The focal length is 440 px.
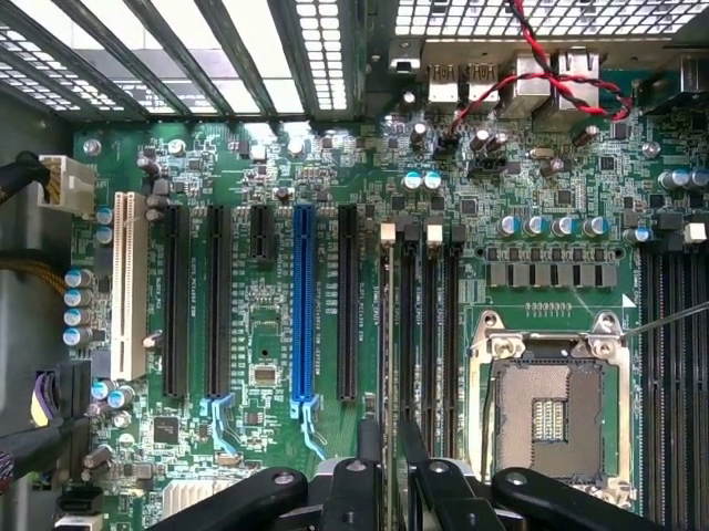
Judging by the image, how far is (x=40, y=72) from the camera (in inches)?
6.46

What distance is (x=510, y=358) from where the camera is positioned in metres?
0.205

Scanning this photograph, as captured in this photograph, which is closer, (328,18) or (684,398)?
(328,18)

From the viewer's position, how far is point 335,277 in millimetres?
210

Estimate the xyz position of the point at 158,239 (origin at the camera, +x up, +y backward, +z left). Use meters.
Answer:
(0.015, -0.210, 0.094)

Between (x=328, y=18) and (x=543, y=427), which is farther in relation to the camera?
(x=543, y=427)

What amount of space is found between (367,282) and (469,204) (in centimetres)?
6.2

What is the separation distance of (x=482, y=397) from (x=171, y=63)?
0.193 meters

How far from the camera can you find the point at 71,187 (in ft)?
0.627

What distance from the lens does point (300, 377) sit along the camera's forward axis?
0.201m

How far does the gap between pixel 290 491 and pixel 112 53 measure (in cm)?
15.4

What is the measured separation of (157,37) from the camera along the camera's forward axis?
14.1 cm

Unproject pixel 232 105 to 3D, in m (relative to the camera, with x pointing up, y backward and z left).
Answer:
(0.076, -0.199, 0.056)

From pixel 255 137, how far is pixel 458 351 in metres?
0.142

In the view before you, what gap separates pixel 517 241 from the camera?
20.8cm

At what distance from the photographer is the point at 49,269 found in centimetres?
20.1

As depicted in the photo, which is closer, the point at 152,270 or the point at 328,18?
the point at 328,18

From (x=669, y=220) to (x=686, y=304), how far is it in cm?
4.1

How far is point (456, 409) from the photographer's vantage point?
0.669ft

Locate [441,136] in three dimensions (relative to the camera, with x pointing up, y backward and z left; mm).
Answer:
(60, -196, -40)

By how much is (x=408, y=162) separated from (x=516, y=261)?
0.071 metres
